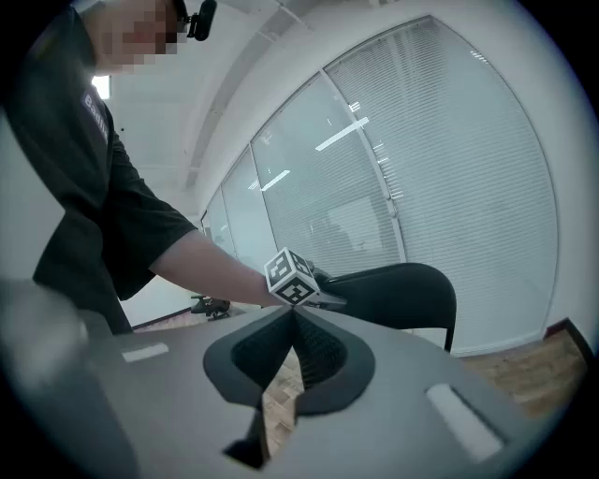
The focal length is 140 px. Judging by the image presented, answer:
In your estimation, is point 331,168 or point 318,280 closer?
point 318,280

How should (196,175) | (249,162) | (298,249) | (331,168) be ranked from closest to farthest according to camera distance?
(331,168) < (298,249) < (249,162) < (196,175)

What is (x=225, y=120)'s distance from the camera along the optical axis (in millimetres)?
1710

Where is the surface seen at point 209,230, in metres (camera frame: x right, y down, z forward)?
(-2.166, -0.167, 3.047)

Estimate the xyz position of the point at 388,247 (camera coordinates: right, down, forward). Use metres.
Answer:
(0.574, 0.064, 0.825)

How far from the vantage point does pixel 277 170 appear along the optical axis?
4.359 feet

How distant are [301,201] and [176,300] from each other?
369.0 cm

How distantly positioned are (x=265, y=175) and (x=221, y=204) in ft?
4.400

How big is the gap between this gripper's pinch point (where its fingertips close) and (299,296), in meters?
0.167

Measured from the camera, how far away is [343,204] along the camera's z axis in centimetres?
98.1

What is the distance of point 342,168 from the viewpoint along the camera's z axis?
928 millimetres

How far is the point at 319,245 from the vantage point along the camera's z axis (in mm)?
1173

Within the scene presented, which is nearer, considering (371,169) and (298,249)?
(371,169)

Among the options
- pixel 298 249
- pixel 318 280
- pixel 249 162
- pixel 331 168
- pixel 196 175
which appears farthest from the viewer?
pixel 196 175

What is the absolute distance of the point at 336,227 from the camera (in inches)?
41.23

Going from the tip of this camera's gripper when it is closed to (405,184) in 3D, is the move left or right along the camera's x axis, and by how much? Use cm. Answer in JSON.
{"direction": "right", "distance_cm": 63.3}

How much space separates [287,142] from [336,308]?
1.387 m

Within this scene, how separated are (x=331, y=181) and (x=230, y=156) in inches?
64.86

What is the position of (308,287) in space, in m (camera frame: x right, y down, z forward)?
(0.016, 0.093, 0.254)

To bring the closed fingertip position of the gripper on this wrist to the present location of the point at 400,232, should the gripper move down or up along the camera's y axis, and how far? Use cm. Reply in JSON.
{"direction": "up", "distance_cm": 8.4}

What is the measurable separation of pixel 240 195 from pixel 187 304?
9.939 feet

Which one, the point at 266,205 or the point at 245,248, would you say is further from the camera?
the point at 245,248

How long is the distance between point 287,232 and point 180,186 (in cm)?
348.7

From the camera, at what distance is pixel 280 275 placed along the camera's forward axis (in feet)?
0.837

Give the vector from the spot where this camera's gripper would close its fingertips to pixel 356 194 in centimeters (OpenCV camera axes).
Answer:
(39.0, -35.0, 79.9)

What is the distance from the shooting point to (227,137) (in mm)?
1735

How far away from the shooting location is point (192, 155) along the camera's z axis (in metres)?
2.198
